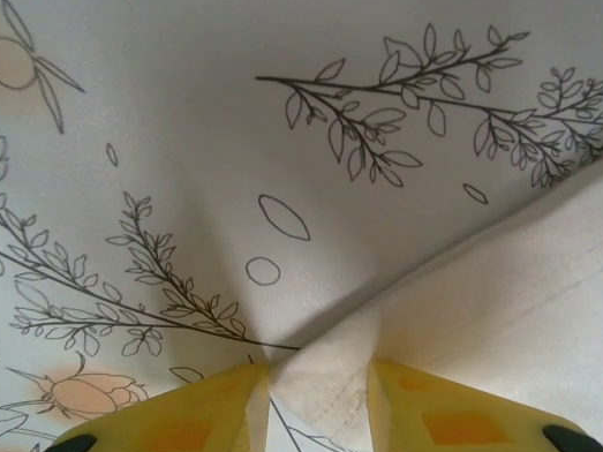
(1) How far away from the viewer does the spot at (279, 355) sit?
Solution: 0.090 m
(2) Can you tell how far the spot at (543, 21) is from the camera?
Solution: 0.059 m
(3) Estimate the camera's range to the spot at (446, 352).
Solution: 0.092 m
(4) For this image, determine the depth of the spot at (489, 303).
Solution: 0.086 m
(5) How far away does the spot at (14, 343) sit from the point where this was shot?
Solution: 0.085 m
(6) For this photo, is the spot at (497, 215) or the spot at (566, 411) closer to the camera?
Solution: the spot at (497, 215)
